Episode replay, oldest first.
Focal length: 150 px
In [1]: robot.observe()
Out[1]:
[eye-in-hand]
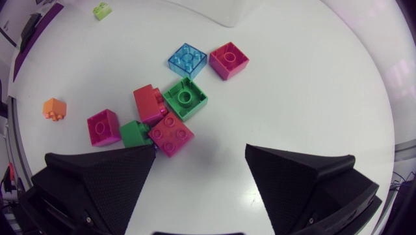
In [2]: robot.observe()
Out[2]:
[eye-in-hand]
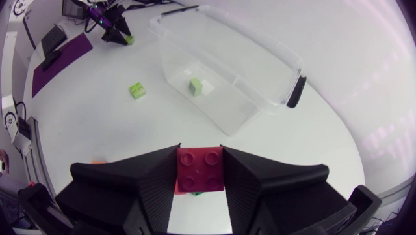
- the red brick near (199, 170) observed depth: 9 cm
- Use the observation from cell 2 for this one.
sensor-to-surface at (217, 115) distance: 31 cm
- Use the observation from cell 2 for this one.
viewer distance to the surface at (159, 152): 8 cm
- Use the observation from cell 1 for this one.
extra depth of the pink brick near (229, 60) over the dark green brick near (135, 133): 4 cm
